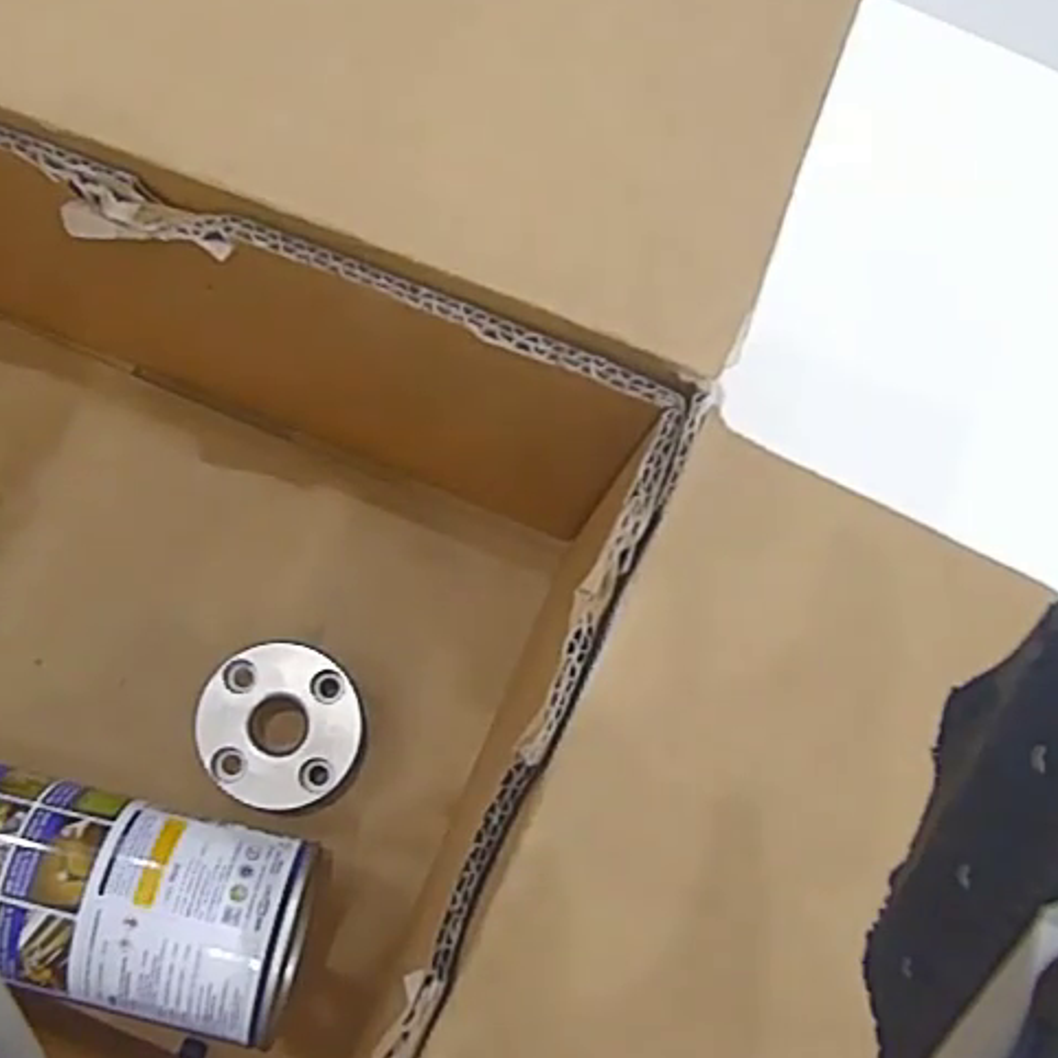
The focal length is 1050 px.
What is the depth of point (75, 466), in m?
0.390
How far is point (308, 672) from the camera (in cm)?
35.3
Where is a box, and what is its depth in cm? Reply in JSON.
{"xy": [80, 189], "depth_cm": 25.0}
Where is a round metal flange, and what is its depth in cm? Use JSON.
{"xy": [275, 721], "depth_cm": 36.4}
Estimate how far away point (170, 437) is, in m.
0.392
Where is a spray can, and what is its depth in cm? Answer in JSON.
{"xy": [119, 905], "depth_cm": 30.4}
